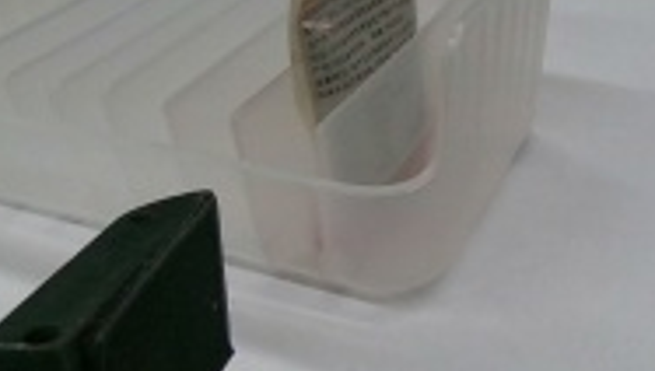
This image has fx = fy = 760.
Along the camera's viewing axis, the spot at pixel column 548, row 82 is 354 mm out.
The distance from the spot at pixel column 453, row 218 to the spot at pixel column 548, row 82 is 142 mm.
The Euclidean distance from the spot at pixel column 239, row 344 to the spot at pixel column 390, row 131 measures 83 mm.
Of the spot at pixel column 345, row 162 and the spot at pixel column 162, row 236, the one nearer the lens is the spot at pixel column 162, row 236.
From the lens, the spot at pixel column 453, row 218 is about 242 mm away.
